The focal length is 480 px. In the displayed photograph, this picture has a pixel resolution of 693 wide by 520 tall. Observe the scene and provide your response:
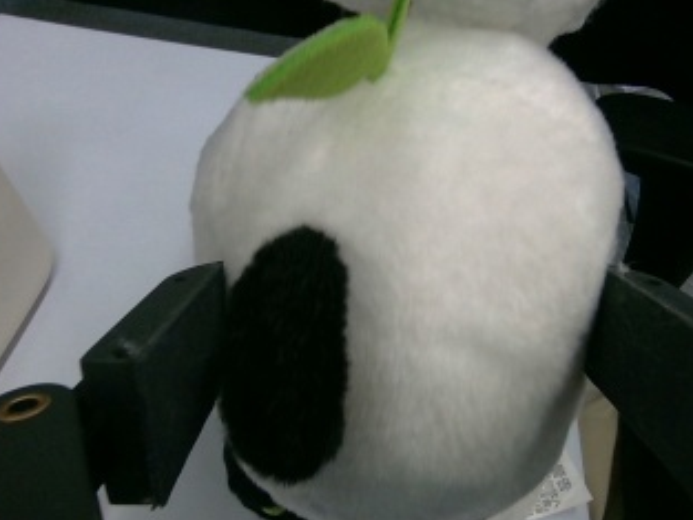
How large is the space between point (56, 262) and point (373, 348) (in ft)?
0.92

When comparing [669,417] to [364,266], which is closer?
[669,417]

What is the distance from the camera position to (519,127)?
0.328 ft

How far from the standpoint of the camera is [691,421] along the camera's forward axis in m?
0.07

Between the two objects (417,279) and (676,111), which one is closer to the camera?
(417,279)

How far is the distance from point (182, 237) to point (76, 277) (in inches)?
2.61

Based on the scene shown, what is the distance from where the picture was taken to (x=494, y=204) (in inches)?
3.79

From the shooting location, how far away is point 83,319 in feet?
0.93

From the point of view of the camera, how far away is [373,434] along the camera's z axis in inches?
3.93

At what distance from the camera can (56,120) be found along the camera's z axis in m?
0.38

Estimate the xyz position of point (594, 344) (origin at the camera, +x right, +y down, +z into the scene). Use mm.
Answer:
(49, 17, 93)

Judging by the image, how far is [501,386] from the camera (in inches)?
3.89

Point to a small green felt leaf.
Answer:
(328, 58)

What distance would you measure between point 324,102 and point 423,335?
5.6 centimetres

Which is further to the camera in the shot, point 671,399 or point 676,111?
point 676,111

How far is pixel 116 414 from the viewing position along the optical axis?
6.7cm

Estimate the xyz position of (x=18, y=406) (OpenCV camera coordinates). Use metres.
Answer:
(-0.043, 0.019, 0.065)

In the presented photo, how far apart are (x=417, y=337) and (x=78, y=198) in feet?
1.04
